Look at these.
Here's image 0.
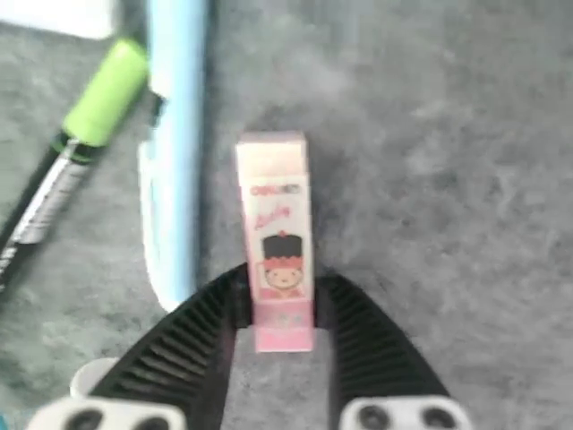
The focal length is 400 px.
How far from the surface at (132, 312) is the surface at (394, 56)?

The distance is about 109 mm.

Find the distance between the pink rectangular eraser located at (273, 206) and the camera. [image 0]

The depth is 99 mm.

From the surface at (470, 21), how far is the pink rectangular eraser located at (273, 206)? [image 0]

Roughly 62 mm in a straight line.

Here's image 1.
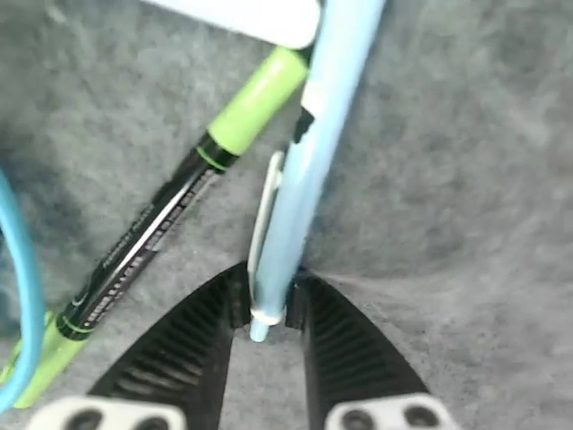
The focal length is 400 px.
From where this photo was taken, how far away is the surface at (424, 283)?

Approximately 120 mm.

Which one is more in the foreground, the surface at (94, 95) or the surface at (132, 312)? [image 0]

I'd say the surface at (94, 95).

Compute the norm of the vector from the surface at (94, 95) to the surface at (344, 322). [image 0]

My estimate is 84 mm.

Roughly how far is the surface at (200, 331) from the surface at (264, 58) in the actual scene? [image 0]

Close to 69 mm.

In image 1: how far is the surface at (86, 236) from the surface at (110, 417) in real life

I get 63 mm.

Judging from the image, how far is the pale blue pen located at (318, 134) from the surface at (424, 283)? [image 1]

They're about 57 mm apart.

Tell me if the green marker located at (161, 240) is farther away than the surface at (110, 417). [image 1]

Yes.

